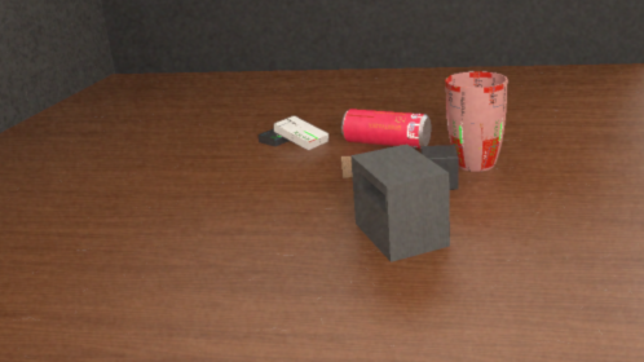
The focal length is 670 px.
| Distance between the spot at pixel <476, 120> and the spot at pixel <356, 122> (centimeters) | 21.9 |
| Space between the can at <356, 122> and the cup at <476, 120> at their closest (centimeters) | 5.4 |
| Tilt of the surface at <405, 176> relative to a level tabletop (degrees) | 2 |
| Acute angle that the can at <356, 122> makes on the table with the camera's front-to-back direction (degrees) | 62 |
